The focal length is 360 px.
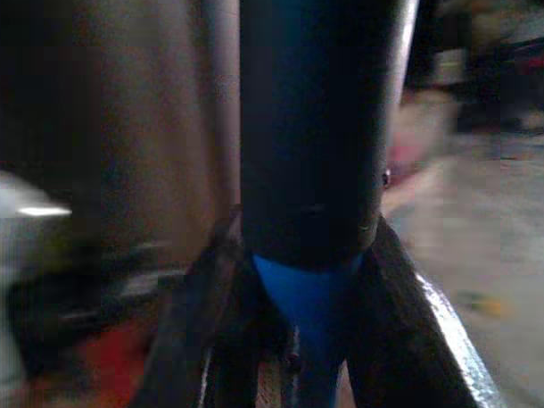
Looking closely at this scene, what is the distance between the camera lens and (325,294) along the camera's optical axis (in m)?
0.064

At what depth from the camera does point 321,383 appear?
0.249 feet

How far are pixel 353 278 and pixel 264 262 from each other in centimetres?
1.6

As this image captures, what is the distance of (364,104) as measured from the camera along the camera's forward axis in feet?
0.179

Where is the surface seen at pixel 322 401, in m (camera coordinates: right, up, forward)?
(0.011, -0.042, 0.078)

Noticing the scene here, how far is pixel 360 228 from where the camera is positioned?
6.1cm

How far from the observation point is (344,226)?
0.059 m

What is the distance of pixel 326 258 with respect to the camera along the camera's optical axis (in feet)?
0.200

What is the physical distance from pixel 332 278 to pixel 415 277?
0.014m

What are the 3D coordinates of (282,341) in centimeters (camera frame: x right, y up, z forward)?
(0.2, -2.6, 7.0)

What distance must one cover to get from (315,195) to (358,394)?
42 millimetres

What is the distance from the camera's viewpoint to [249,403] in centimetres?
6.2

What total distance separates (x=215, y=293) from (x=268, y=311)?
0.013 metres

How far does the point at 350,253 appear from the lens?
0.062 m

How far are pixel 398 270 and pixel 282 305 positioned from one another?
0.021 metres

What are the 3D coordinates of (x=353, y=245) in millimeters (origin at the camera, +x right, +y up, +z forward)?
(14, -7, 61)

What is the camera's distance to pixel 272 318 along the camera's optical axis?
68 millimetres
